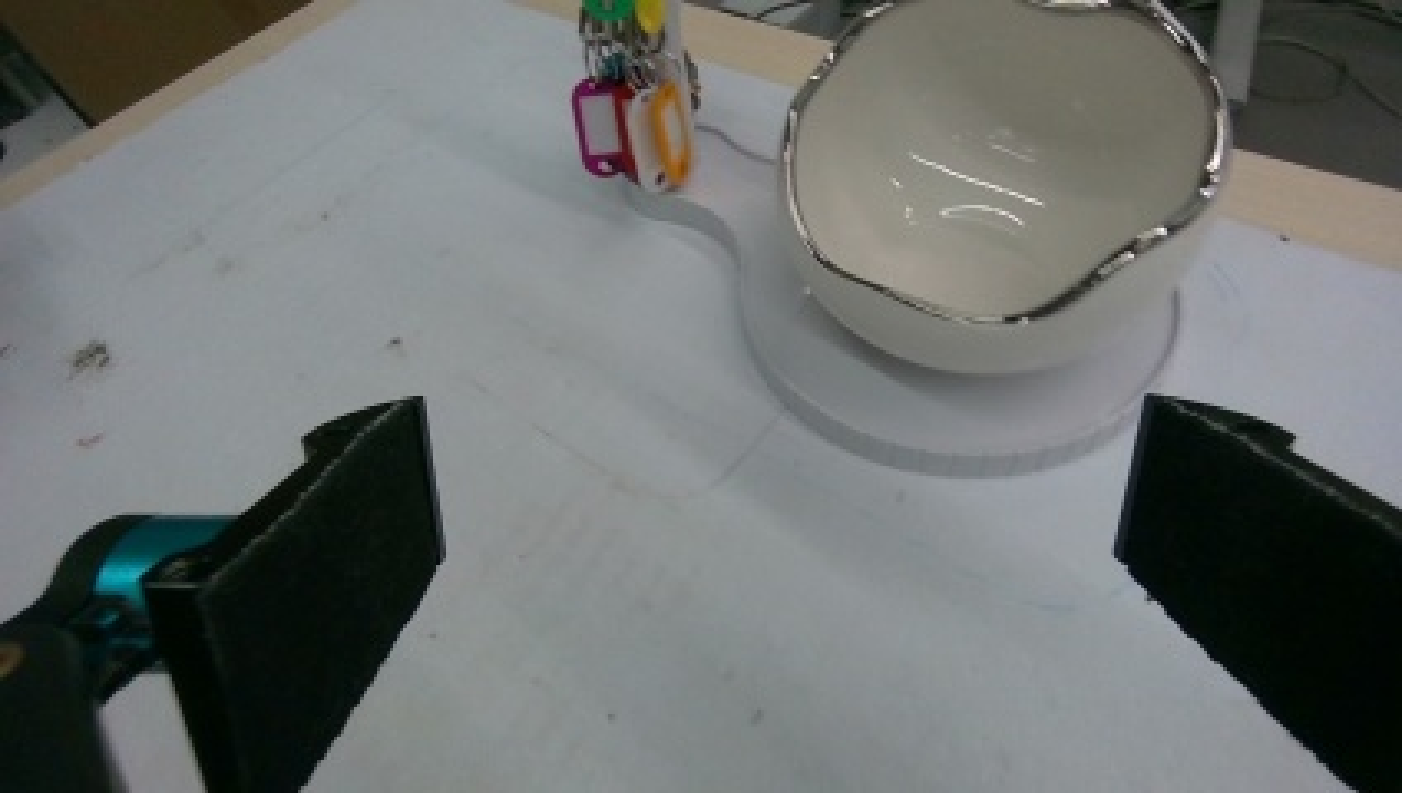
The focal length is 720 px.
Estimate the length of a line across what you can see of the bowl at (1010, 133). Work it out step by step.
Physical span ≈ 12.0 cm
Edge pixels: (782, 186), (1218, 186)
Span in pixels = 1218 − 782 = 436 px
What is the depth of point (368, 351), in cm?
32.1
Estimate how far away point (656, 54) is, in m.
0.293
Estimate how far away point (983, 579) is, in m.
0.230
